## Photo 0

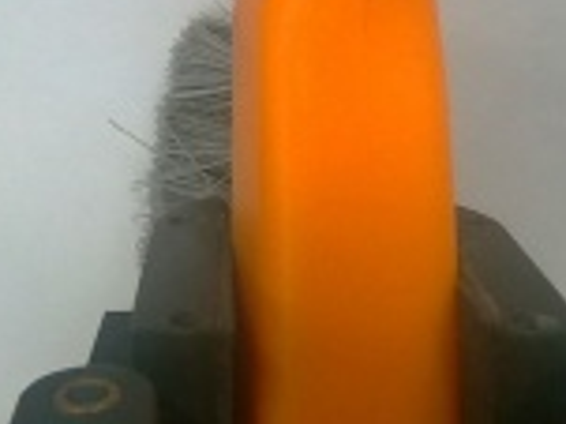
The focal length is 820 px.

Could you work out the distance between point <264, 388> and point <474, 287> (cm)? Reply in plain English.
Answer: Somewhere around 2.3 centimetres.
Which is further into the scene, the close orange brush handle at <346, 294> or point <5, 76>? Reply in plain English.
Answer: Point <5, 76> lies farther out.
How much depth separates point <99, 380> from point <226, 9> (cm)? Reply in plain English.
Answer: Roughly 8.3 centimetres farther from the camera.
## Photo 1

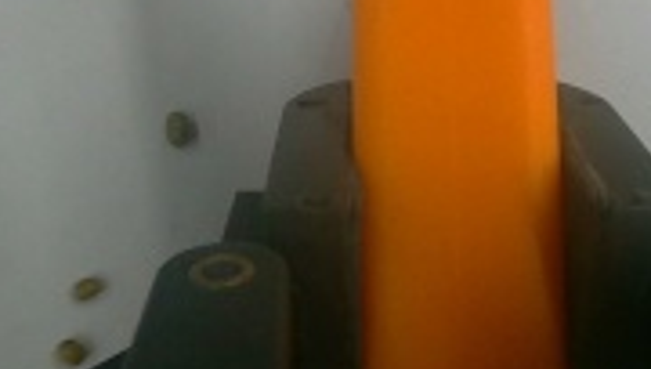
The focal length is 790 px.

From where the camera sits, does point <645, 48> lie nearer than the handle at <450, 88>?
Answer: No
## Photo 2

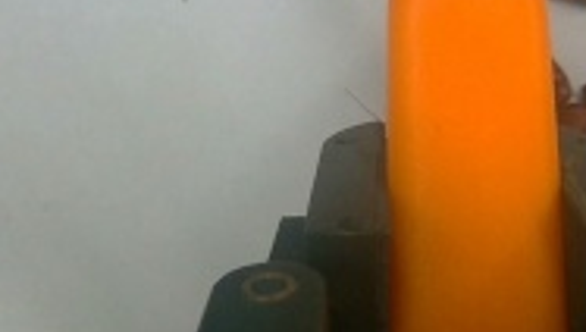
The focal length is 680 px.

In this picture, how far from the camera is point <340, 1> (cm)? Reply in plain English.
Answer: It's about 17.2 centimetres away.
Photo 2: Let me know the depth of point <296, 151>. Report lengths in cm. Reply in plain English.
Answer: 16.7 centimetres from the camera.
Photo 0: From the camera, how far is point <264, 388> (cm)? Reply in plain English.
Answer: Estimated at 7.8 centimetres.
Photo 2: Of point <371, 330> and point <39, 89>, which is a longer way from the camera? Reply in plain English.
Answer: Point <39, 89> is further.
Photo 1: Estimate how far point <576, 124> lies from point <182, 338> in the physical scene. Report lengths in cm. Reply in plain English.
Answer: approx 5.3 centimetres
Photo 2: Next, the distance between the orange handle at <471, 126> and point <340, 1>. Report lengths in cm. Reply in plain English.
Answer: 9.5 centimetres
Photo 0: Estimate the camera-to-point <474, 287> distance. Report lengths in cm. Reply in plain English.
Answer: It's roughly 8.1 centimetres from the lens.
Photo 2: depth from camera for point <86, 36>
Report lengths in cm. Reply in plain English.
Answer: That's 18.8 centimetres.
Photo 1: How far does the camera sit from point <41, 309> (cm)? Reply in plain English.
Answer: About 12.5 centimetres from the camera.
